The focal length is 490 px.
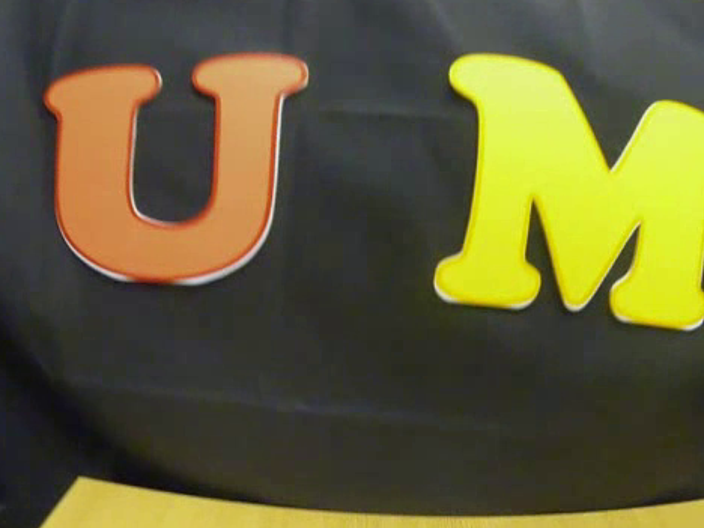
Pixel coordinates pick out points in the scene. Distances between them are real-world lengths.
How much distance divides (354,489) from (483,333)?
243 millimetres

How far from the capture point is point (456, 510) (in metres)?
0.466

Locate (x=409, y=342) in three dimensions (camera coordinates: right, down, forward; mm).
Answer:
(56, 82, 448)

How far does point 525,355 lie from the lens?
447mm

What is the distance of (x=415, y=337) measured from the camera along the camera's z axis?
0.447 m

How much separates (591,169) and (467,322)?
0.216m

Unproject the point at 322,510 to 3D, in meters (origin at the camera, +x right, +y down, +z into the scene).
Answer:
(-0.028, 0.324, 0.492)

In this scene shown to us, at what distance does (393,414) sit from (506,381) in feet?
0.393

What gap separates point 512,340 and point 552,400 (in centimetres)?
8.9

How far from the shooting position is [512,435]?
0.451m

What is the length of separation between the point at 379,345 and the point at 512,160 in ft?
0.780

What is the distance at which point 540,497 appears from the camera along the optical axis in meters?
0.460

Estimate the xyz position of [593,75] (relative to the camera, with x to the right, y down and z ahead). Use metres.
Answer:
(0.248, -0.231, 0.416)

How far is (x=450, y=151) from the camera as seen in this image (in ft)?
1.413

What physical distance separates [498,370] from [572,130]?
11.03 inches

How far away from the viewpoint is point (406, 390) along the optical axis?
1.476 ft

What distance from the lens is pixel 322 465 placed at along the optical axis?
480 millimetres

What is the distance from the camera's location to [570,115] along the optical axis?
42.1 centimetres
